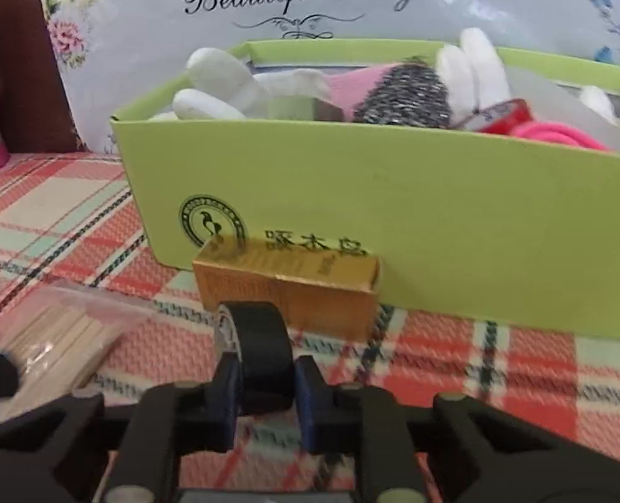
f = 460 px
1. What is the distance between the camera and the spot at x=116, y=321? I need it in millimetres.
About 213 millimetres from the camera.
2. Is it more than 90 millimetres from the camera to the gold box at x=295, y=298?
yep
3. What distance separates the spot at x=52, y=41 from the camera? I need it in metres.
Roughly 0.35 metres.
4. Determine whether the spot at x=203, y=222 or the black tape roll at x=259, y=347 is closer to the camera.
That's the black tape roll at x=259, y=347.
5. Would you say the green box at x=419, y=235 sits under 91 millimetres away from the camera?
nope
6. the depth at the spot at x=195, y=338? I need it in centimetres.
Around 20 centimetres.
